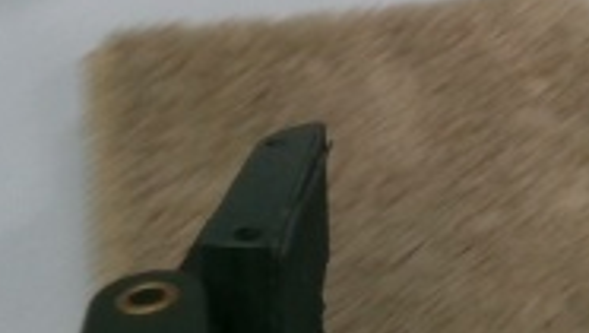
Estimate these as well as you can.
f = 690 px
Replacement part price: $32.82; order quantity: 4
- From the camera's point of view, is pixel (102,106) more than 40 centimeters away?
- nope
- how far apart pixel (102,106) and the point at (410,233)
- The straight-line distance between pixel (102,106) and the point at (410,233) is 8.0 centimeters.
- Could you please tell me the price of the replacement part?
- The replacement part's price is $32.82.
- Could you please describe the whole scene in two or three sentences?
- A dark gripper finger with small holes reaches into the view from the bottom, beside a dark rounded part holding a brass-coloured ring. Beyond it is a brown, fuzzy, rug-like material with a pale surface visible along its left and top edges. The picture is somewhat blurry.
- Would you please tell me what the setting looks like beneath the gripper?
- There is a brown, textured, rug-like material lying on a pale, plain surface.
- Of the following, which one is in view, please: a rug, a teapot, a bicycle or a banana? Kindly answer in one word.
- Rug
